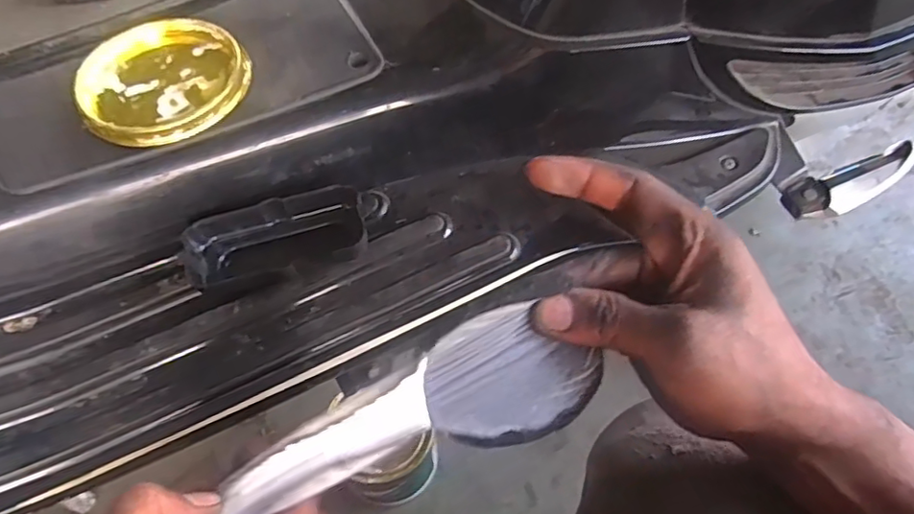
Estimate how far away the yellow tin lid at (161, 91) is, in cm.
35.7
